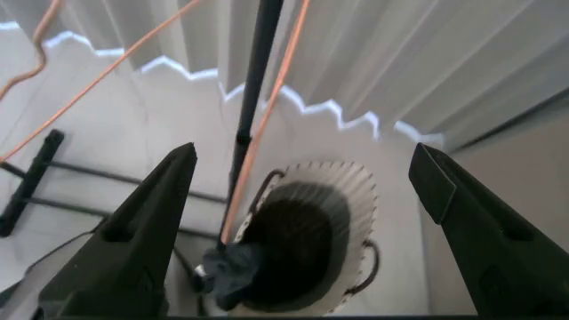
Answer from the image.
**Which has more distance from the camera: the surface at (50, 42) or the surface at (31, 209)?**
The surface at (50, 42)

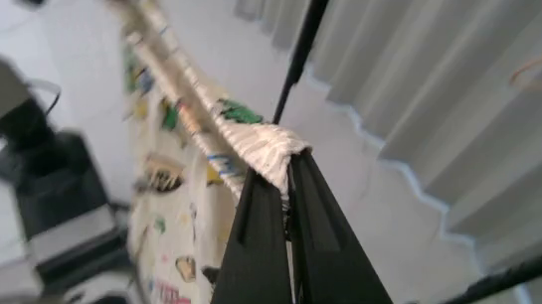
**Which has more distance from the camera: the surface at (462, 111) or the surface at (13, 162)?**
The surface at (462, 111)

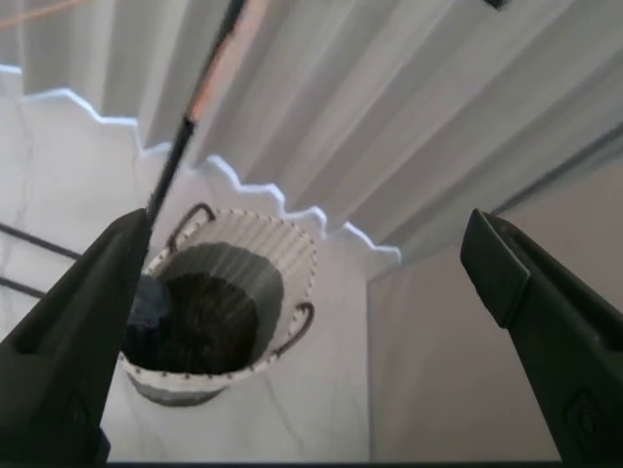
**Which has more distance from the camera: the surface at (512, 170) or the surface at (216, 312)?**
The surface at (512, 170)

